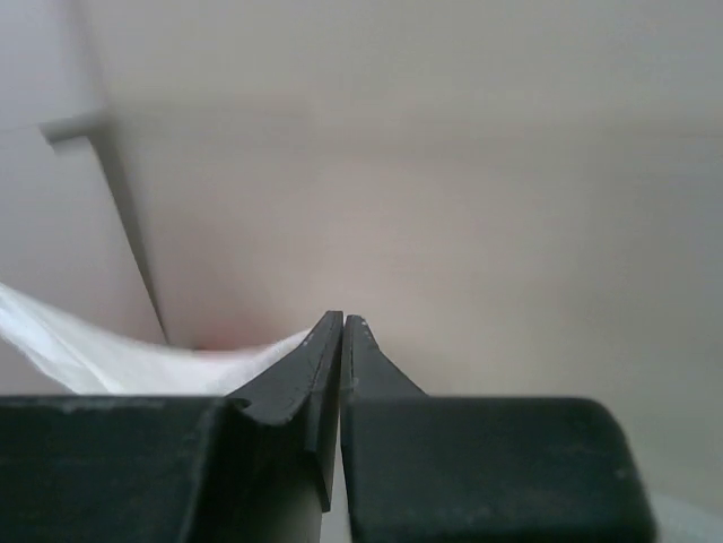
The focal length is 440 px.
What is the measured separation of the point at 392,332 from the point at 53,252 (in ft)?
2.106

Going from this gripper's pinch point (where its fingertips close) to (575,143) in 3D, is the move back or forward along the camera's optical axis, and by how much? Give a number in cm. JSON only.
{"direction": "forward", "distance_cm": 31.2}

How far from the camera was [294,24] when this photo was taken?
1.795ft

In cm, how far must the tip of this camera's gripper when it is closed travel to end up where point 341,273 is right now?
55.1

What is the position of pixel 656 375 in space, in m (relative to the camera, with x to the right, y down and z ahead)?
(0.358, 0.117, 0.531)

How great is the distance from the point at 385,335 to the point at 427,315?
3.56 inches

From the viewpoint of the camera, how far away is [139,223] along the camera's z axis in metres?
0.900

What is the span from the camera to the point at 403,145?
0.553 m

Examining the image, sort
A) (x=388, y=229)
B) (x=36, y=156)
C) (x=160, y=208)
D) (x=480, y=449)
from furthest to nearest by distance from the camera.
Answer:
(x=160, y=208) > (x=36, y=156) > (x=388, y=229) > (x=480, y=449)

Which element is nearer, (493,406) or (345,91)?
(493,406)

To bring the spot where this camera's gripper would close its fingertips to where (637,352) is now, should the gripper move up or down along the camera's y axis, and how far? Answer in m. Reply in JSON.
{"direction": "down", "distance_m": 0.073}

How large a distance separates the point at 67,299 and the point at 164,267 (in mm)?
187

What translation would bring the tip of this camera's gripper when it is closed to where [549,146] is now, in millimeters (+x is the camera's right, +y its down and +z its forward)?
(209, -159, 325)

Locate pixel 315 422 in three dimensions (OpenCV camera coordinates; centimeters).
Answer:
(-0.9, 2.7, 8.3)

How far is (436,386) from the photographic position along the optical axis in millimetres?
710

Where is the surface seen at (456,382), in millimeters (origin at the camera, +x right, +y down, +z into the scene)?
(148, 163, 688)

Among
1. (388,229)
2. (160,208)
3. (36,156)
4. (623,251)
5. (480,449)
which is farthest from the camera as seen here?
(160,208)

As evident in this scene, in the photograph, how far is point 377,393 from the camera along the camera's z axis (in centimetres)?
8.3

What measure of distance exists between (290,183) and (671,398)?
58.0 centimetres

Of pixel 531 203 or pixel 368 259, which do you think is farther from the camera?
pixel 368 259

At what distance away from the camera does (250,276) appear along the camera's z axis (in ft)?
2.654

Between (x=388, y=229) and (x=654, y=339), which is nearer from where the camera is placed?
(x=654, y=339)

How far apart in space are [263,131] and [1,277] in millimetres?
525

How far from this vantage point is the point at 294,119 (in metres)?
0.610

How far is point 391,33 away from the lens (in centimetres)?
49.8

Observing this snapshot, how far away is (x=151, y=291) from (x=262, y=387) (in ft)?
3.353

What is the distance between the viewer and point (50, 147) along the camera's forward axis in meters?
0.743
